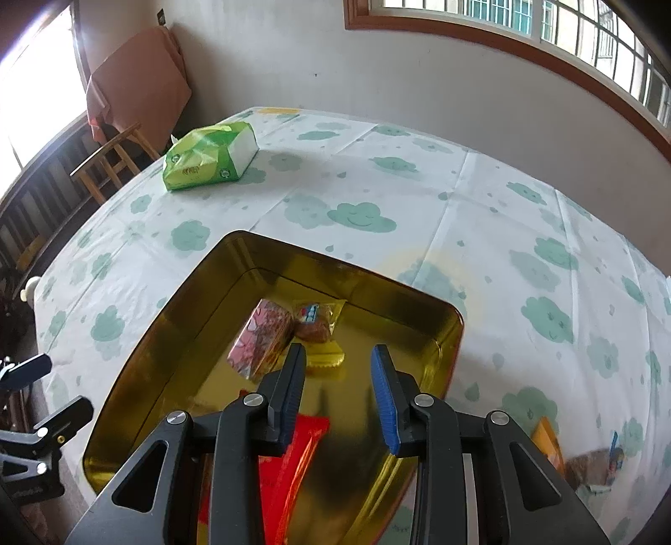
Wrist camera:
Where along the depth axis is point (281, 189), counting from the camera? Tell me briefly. Around 29.3 centimetres.
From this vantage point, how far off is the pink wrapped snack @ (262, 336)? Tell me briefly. 15.2 centimetres.
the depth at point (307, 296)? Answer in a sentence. It's roughly 20.3 centimetres from the lens.
